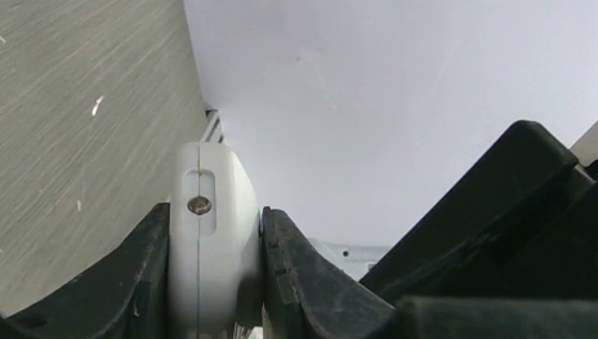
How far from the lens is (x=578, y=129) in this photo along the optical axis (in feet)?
2.57

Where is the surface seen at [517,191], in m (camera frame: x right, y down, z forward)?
(0.070, 0.007, 0.192)

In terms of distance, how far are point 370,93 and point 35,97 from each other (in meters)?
0.49

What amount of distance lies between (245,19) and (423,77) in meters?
0.25

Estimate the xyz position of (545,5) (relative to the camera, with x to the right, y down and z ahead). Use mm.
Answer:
(293, -198, 703)

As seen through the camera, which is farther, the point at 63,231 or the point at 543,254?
the point at 63,231

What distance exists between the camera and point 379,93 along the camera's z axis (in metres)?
0.77

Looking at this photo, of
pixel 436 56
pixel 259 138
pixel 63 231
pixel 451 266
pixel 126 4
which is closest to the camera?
pixel 451 266

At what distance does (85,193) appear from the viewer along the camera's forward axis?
17.05 inches

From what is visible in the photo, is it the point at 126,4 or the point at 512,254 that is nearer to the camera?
the point at 512,254

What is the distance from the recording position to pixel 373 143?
811 millimetres

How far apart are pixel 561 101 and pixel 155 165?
20.86 inches

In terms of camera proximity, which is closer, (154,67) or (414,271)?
(414,271)

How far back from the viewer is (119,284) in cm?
8.7

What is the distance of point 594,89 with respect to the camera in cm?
75.4

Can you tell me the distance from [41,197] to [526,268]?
30.8 cm

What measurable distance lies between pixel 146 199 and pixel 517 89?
50.0cm

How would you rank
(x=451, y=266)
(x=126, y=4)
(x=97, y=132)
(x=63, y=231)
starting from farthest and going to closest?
(x=126, y=4)
(x=97, y=132)
(x=63, y=231)
(x=451, y=266)

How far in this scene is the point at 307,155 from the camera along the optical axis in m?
0.83

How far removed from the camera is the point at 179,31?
67.1cm

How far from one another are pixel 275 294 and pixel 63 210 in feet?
1.14

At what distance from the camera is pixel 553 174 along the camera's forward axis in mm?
189

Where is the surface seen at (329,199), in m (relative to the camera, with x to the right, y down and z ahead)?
(0.042, 0.044, 0.867)
